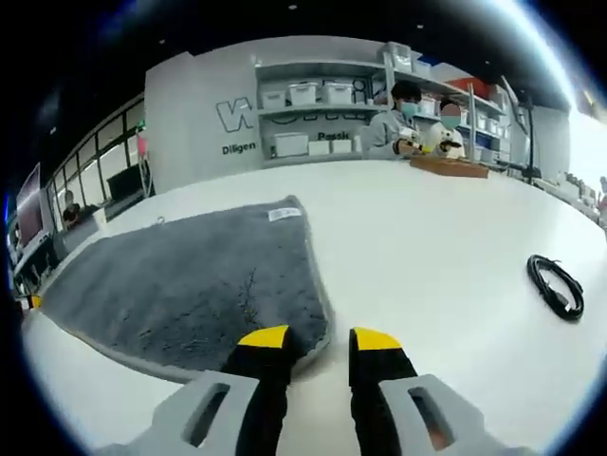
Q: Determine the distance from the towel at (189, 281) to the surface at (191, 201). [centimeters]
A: 47.2 centimeters.
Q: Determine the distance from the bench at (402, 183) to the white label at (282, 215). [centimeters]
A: 37.0 centimeters.
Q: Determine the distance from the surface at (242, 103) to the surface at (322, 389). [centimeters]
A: 289.3 centimeters.
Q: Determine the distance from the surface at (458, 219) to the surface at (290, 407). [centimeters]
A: 34.9 centimeters.
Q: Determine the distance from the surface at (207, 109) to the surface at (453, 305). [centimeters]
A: 299.2 centimeters.
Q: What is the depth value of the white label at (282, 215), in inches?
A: 12.8 inches.
